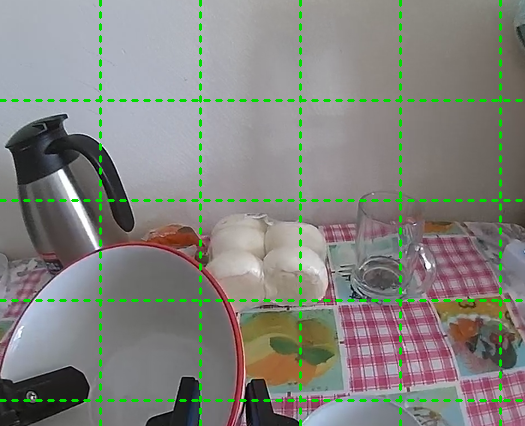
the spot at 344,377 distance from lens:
31 centimetres
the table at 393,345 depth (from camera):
33 centimetres
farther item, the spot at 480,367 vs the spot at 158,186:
The spot at 158,186
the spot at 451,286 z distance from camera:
40 centimetres
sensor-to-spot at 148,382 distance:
14 centimetres
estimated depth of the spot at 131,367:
15 centimetres
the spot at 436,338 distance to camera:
33 centimetres
